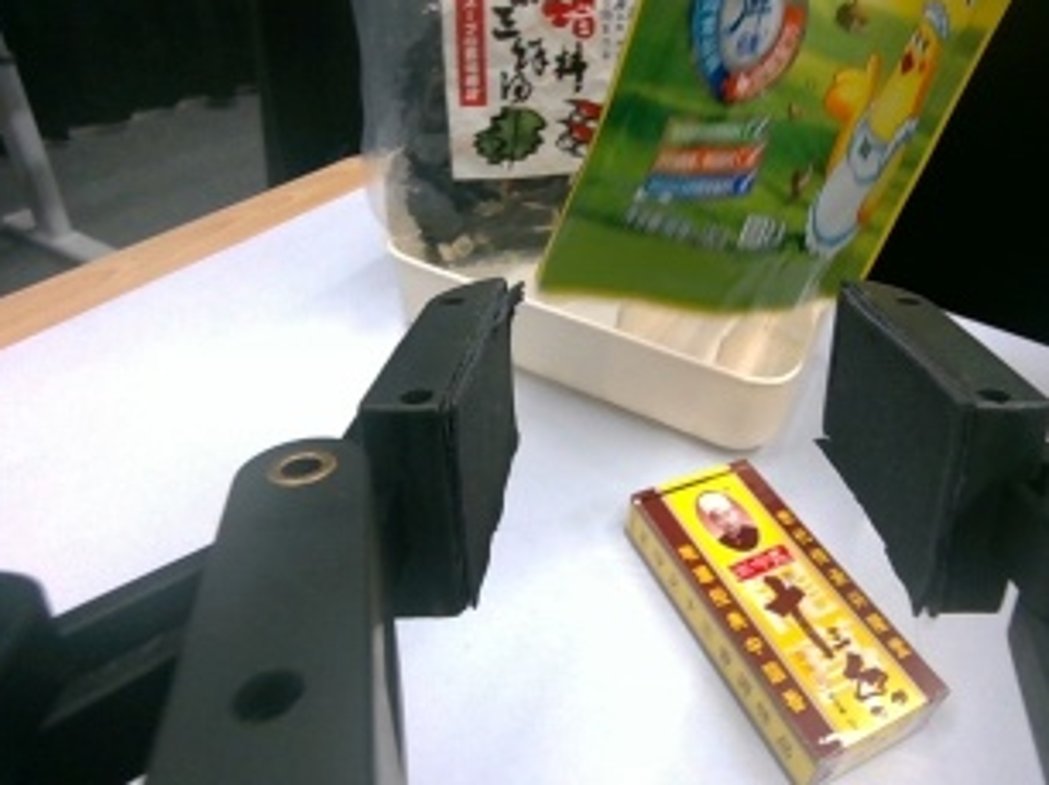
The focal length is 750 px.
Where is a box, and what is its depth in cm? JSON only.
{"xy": [831, 680], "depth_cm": 24.7}
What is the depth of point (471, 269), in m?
0.404
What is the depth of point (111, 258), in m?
0.452
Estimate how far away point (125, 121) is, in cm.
215.5
